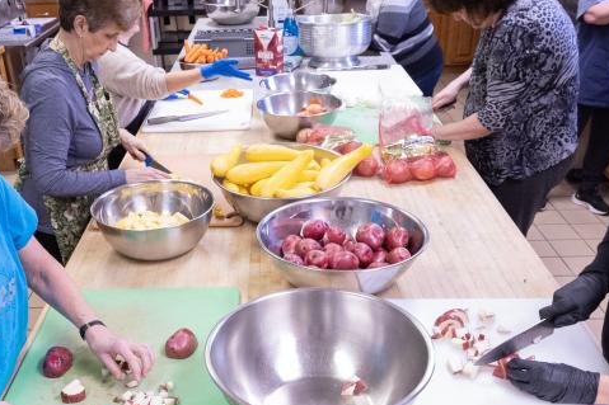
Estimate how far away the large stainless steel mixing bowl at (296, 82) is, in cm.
288.7
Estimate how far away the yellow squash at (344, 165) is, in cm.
183.7
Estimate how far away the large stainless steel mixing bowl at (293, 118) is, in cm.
245.3
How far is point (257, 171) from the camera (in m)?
1.824
